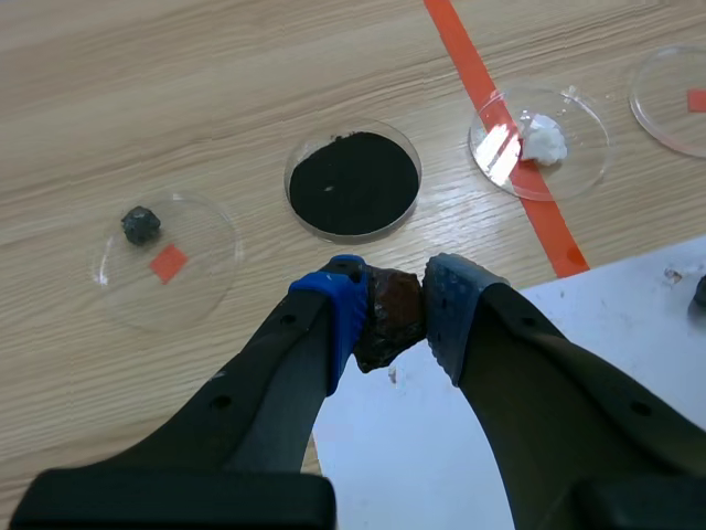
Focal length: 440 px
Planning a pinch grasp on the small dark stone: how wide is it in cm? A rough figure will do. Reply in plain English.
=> The width of the small dark stone is 2 cm.
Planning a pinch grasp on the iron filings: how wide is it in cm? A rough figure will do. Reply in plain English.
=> The width of the iron filings is 8 cm.
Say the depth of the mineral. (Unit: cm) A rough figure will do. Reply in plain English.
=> The range from the camera to the mineral is 14 cm.
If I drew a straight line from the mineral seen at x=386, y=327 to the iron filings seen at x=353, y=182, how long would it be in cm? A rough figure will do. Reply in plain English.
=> The vector from the mineral to the iron filings has a length of 17 cm.
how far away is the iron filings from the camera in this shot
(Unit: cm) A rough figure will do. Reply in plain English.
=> The range from the camera to the iron filings is 29 cm.
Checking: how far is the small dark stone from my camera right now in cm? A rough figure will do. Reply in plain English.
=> The distance from the camera to the small dark stone is 27 cm.
